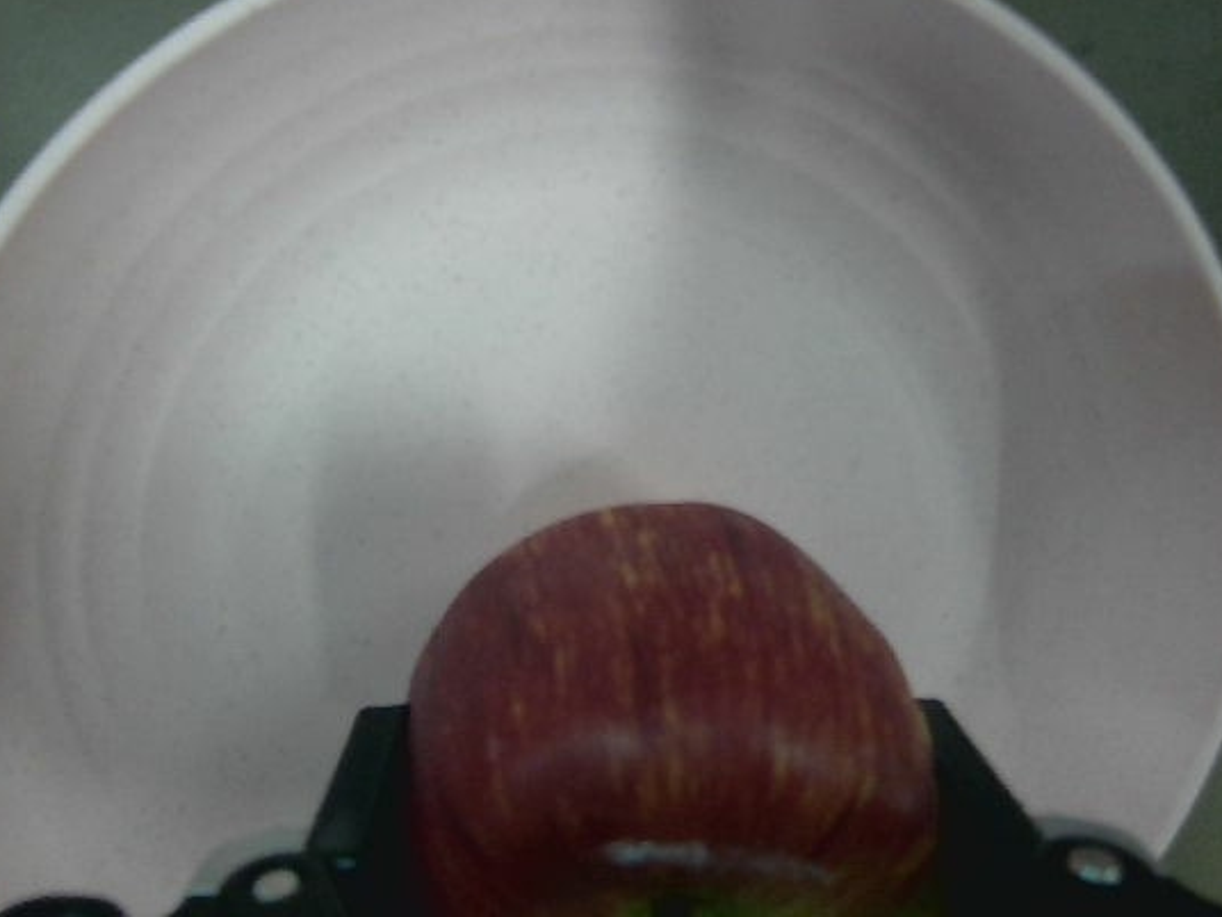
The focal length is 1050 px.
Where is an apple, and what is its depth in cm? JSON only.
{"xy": [664, 724], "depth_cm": 11.1}
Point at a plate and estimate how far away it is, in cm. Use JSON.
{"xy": [527, 211], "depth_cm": 15.7}
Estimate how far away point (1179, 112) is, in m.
0.169
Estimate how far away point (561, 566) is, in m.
0.134
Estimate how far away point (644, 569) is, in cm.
12.9
